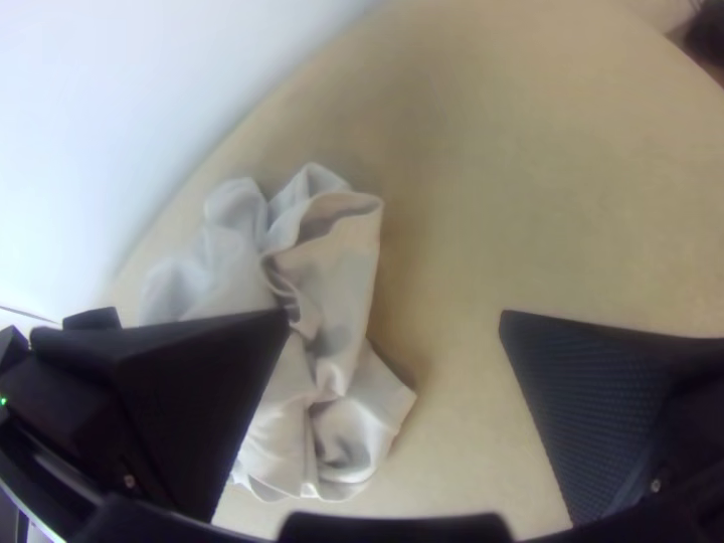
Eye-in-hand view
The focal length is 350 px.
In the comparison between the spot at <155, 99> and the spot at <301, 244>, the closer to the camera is the spot at <301, 244>.
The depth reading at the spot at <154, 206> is 68.3 cm.
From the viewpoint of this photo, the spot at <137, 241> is 75.5 cm away.
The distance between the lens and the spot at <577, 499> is 5.8 cm.
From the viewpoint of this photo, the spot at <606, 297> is 16.3 cm away.
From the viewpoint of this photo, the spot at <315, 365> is 18.2 cm away.
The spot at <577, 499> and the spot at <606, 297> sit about 14.4 cm from each other.
